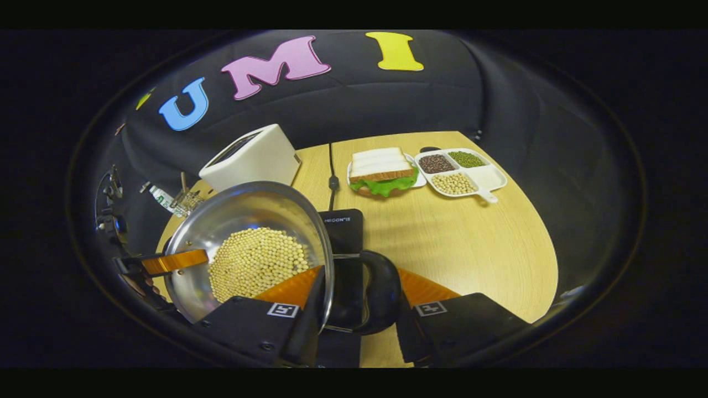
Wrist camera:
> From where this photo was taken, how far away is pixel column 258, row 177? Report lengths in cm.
About 23.5 cm.
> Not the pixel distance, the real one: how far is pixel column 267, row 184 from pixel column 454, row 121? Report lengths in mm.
About 670 mm.
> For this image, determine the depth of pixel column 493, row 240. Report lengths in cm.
About 15.9 cm.
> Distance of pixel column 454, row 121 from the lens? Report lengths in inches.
About 17.7 in.
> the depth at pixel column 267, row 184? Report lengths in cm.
About 17.9 cm.
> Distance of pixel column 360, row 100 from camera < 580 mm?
Yes.
